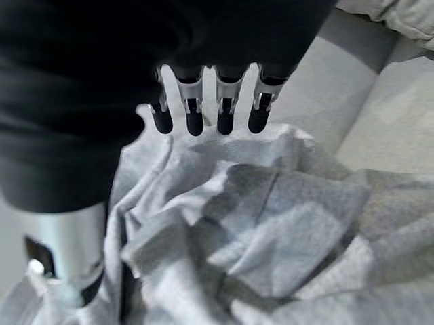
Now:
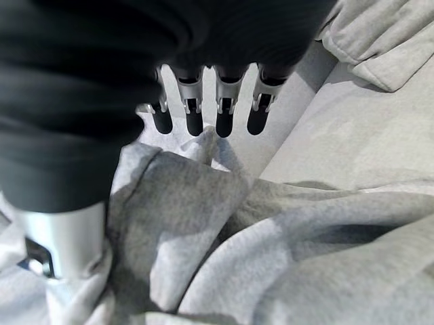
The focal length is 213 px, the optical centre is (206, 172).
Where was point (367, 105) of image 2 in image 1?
out of view
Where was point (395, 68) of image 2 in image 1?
out of view
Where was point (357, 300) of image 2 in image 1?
out of view
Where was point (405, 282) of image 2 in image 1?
out of view
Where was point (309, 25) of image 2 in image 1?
on the gripper
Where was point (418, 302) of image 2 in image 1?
out of view
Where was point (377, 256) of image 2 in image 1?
out of view
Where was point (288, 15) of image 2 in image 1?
on the gripper
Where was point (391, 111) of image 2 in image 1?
out of view
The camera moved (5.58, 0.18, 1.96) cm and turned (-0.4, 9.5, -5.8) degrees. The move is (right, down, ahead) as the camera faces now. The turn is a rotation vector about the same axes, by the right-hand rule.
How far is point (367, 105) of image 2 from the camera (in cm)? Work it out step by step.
Same point in image 1: out of view, so can't triangulate
Estimated depth ≈ 25.9 cm
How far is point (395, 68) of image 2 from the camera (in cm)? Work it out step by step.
Same point in image 1: out of view, so can't triangulate
Estimated depth ≈ 24.0 cm
